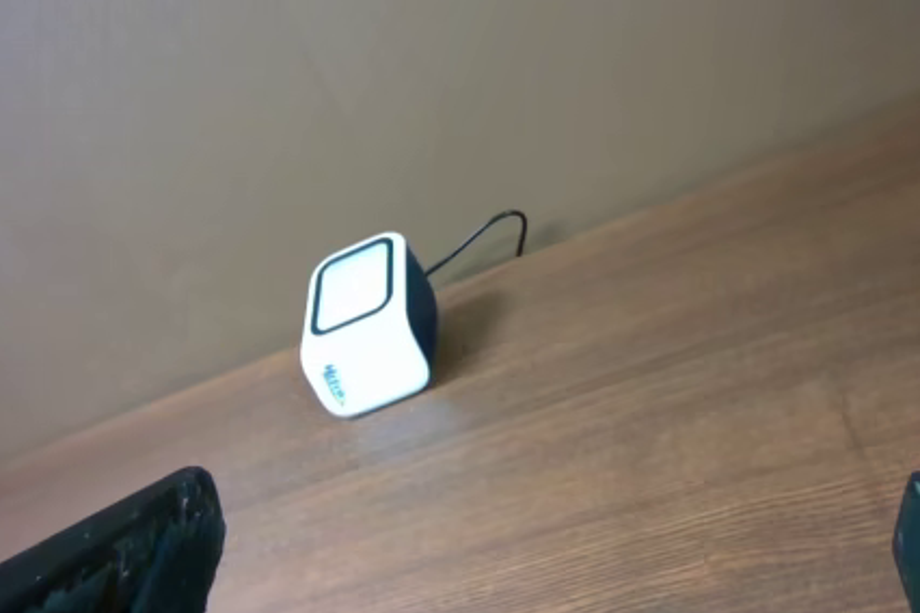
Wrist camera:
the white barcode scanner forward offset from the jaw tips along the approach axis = 385 mm.
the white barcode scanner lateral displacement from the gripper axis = Left: 142 mm.
